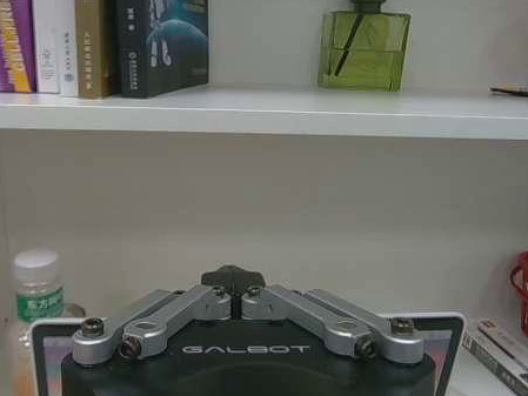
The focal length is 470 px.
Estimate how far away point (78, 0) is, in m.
0.354
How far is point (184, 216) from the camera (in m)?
0.614
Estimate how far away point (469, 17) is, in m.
0.573
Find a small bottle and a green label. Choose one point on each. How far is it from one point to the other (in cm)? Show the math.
Small bottle: pixel (363, 40), depth ≈ 53.3 cm
Green label: pixel (34, 308), depth ≈ 40.0 cm
Difference in the image plane ≈ 42.7 cm
Depth difference = 53.3 − 40.0 = 13.3 cm
Distance = √(difference in the image plane² + depth difference²) = √(42.7² + 13.3²) = 44.7 cm
